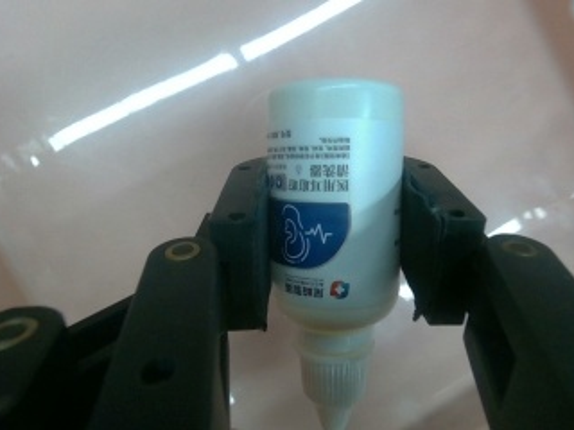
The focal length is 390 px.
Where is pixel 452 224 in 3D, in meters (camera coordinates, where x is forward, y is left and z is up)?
(0.075, -0.033, -0.002)

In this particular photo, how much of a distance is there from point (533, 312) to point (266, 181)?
0.216 feet

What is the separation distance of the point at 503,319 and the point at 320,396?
0.05 metres

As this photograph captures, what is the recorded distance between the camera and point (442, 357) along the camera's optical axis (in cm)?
13.4

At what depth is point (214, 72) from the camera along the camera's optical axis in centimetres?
13.0

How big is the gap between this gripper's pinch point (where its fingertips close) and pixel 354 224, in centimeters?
1.9

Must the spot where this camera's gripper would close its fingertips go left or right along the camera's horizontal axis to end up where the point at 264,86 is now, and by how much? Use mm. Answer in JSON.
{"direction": "left", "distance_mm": 19}

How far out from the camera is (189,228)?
13.1 cm

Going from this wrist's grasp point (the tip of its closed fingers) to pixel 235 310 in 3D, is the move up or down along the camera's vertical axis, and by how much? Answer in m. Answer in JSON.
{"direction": "down", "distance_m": 0.025}

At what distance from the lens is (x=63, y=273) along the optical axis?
130 mm

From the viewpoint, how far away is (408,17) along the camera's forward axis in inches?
5.12

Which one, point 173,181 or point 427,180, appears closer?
point 427,180

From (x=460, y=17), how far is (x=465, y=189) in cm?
5.9

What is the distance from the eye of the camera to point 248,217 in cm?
8.0

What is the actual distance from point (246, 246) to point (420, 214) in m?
0.04

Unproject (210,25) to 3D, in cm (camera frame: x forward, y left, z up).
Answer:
(12.9, 2.5, 6.2)

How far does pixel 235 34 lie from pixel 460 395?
147 millimetres

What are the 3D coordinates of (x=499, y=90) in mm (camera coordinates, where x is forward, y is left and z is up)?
(131, -74, 44)

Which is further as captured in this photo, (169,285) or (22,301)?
(22,301)

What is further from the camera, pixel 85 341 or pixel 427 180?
pixel 427 180

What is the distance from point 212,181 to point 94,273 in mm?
49

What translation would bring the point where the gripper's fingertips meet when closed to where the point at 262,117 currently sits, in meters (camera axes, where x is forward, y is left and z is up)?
(0.023, 0.019, 0.028)

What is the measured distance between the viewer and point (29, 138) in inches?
5.07

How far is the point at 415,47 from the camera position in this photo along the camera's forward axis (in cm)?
13.0

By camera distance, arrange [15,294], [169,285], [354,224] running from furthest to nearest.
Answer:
[15,294]
[354,224]
[169,285]

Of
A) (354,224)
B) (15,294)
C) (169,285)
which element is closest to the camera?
(169,285)

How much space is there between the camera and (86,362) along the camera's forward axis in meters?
0.07
